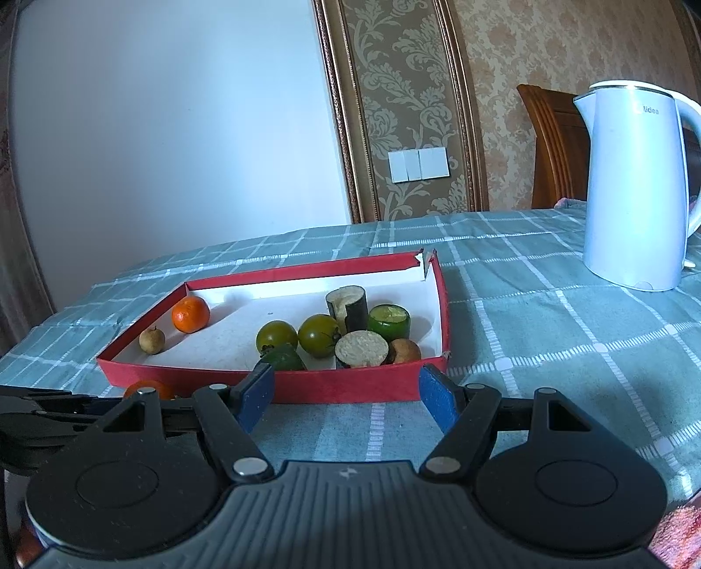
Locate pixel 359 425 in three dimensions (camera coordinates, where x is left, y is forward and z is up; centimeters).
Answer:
(-0.8, 19.5, -8.5)

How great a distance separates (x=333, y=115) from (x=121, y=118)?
72.2cm

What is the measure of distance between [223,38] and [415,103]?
634 mm

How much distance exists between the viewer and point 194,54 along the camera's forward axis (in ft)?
2.435

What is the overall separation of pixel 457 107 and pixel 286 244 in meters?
0.661

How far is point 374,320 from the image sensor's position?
24.6cm

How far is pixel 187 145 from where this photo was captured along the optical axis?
862mm

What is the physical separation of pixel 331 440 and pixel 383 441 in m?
0.032

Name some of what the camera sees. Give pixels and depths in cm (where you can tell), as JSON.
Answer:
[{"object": "checked teal cloth", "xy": [548, 333], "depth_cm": 23.7}, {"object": "white electric kettle", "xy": [635, 188]}]

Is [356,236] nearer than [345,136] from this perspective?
Yes

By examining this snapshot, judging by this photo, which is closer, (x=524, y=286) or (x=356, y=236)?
(x=524, y=286)

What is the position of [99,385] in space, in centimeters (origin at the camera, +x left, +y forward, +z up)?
(26.7, 26.7, -10.1)

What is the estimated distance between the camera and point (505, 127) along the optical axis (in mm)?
900

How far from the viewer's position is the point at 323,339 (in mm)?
255

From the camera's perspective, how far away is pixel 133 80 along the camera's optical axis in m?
0.738

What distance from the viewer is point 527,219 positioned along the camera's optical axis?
1.799ft

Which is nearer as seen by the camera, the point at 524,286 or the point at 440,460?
the point at 440,460

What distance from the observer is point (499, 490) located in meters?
0.046
